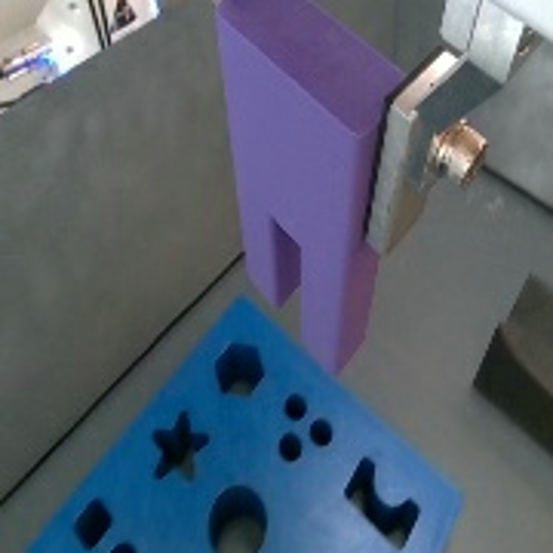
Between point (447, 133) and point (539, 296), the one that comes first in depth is point (447, 133).
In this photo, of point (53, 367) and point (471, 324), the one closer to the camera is point (53, 367).
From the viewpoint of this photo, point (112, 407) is 18.0 inches away.
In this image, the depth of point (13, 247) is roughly 16.3 inches.
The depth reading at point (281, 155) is 5.6 inches.
